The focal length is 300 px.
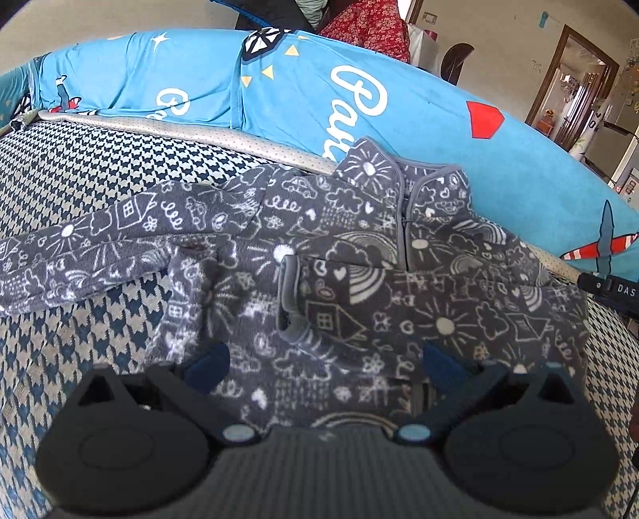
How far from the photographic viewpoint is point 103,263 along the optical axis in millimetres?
193

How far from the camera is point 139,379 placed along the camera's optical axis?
0.076 m

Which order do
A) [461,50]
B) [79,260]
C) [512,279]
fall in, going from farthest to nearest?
[461,50] → [512,279] → [79,260]

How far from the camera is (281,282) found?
229 mm

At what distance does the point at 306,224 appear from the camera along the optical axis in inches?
11.00

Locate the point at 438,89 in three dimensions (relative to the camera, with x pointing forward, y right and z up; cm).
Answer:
(32.0, 14.9, 24.7)

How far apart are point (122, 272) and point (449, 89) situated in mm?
427

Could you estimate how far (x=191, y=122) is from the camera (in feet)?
1.258

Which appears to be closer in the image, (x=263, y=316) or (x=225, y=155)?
(x=263, y=316)

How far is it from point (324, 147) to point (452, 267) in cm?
23.2

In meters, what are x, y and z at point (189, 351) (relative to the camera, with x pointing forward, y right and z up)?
(0.167, -0.085, -0.047)

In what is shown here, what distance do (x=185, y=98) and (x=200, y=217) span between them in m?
0.283

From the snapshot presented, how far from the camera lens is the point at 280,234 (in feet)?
0.862

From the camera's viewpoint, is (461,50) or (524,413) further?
(461,50)

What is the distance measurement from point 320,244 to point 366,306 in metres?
0.067

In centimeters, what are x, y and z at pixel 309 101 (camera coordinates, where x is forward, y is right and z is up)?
(35.0, -2.3, 23.3)

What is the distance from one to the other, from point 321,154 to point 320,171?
40 millimetres

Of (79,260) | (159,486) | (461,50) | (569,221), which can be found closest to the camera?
(159,486)

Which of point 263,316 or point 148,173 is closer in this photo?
point 263,316

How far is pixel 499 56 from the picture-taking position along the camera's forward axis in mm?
2340

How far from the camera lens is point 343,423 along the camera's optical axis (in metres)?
0.168

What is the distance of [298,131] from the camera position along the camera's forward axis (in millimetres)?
372

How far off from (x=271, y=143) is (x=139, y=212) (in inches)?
7.98
